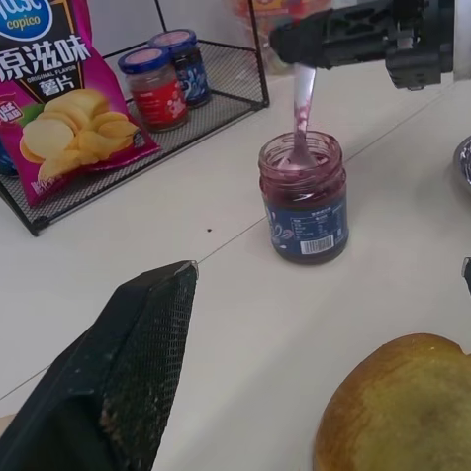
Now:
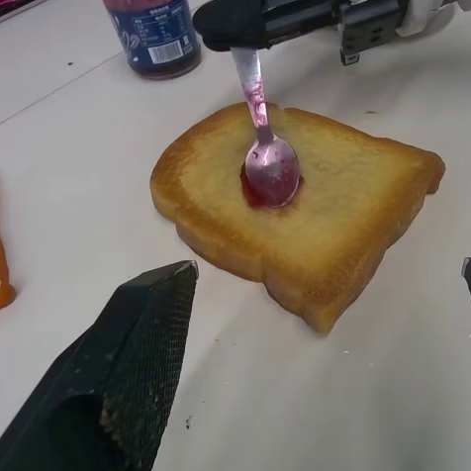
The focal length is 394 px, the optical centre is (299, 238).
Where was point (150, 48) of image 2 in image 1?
[303, 242]
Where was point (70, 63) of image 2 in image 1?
[210, 229]
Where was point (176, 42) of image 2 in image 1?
[330, 235]
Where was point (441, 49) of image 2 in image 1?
out of view
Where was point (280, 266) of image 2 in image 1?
out of view
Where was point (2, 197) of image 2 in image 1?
hidden
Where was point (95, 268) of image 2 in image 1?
out of view
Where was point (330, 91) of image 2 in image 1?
out of view
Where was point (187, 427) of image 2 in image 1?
out of view
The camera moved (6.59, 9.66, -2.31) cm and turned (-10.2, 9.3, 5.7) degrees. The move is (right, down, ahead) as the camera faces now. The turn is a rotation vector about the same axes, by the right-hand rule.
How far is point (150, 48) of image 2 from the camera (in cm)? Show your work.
Match in image 1: (303, 242)
Lens distortion: small
Corrected for the turn = (303, 242) rotated by (10.2, -9.3, -5.7) degrees = (235, 174)
Parallax in y = 174 - 48 = 126 px
Pixels from centre = 174 - 238 = -64 px
Depth = (focal length * move down - pixels from centre * move ahead) / parallax = (394 * 9.66 - (-64) * (-2.31)) / 126 = (3806.04 - 147.84) / 126 = 3658.2 / 126 = 29.0 cm
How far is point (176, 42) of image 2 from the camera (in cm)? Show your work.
Match in image 1: (330, 235)
Lens distortion: small
Corrected for the turn = (330, 235) rotated by (10.2, -9.3, -5.7) degrees = (262, 164)
Parallax in y = 164 - 42 = 122 px
Pixels from centre = 164 - 238 = -74 px
Depth = (focal length * move down - pixels from centre * move ahead) / parallax = (394 * 9.66 - (-74) * (-2.31)) / 122 = (3806.04 - 170.94) / 122 = 3635.1 / 122 = 29.8 cm
